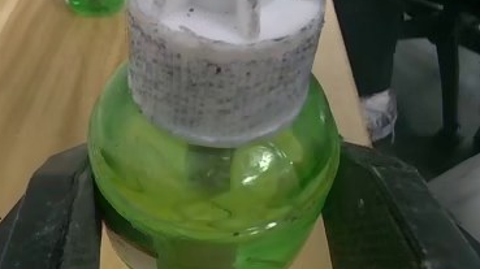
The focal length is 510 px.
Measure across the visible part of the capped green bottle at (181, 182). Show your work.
Physical size ≈ 3.7 cm
Edges: (92, 177), (329, 192)
Size in pixels = √((329 - 92)² + (192 - 177)²) = 237 px
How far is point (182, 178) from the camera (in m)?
0.07
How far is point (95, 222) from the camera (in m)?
0.08
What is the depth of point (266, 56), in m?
0.06
